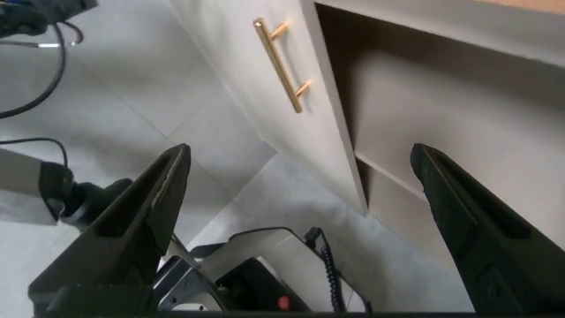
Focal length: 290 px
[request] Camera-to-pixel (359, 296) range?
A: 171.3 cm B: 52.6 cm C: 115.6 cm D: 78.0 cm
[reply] D
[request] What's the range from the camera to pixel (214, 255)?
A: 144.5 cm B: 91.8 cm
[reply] B
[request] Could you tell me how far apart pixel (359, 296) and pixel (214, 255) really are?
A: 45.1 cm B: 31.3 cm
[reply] A
